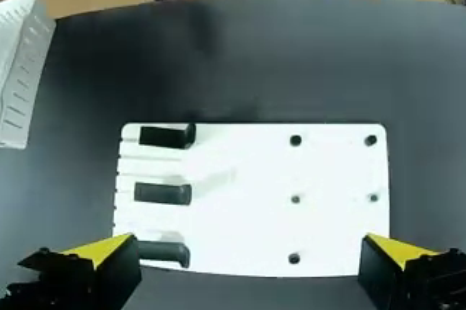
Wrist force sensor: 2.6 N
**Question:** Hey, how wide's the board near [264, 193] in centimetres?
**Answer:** 15.9 cm

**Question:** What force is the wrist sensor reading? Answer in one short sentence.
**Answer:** The wrist force sensor reads 2.6 N.

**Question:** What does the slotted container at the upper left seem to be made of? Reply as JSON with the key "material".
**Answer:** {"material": "plastic"}

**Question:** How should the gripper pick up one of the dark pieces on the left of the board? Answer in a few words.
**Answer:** Grip its sides, lift straight up.

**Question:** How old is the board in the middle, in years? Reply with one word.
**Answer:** Unknown

